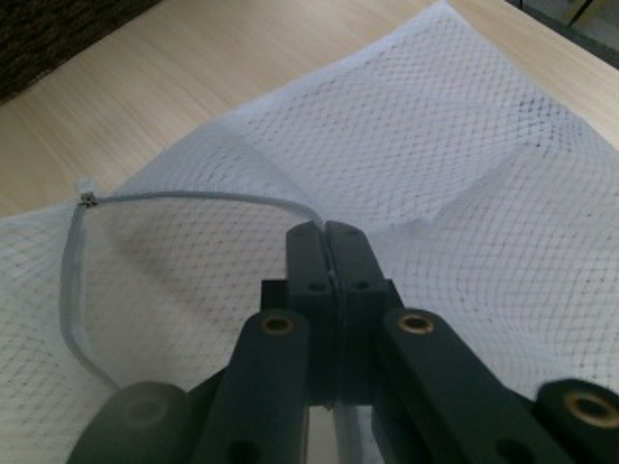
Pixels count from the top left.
| viewer distance to pixel (x=29, y=29) (inches) | 9.8 |
| pixel (x=451, y=209) range from camera (inches) | 9.8 |
| pixel (x=84, y=364) or pixel (x=478, y=217) in front | pixel (x=84, y=364) |
| less depth (pixel (x=337, y=176) vs pixel (x=109, y=31)) | pixel (x=337, y=176) |
